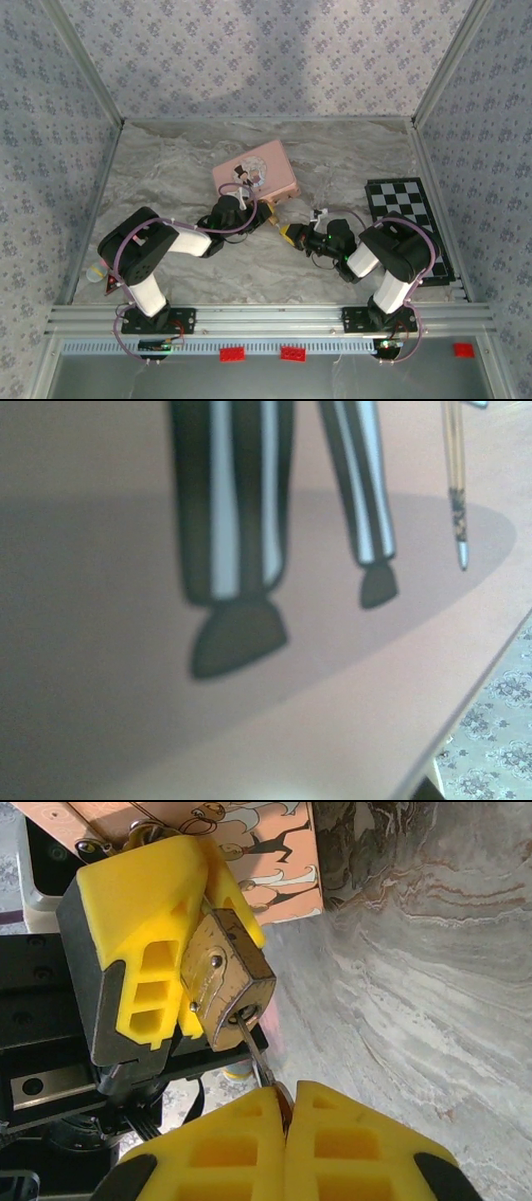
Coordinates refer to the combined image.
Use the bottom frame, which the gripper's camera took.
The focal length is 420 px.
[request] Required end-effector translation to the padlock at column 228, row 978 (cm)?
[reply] 1.5 left; 1.9 up; 2.7 forward
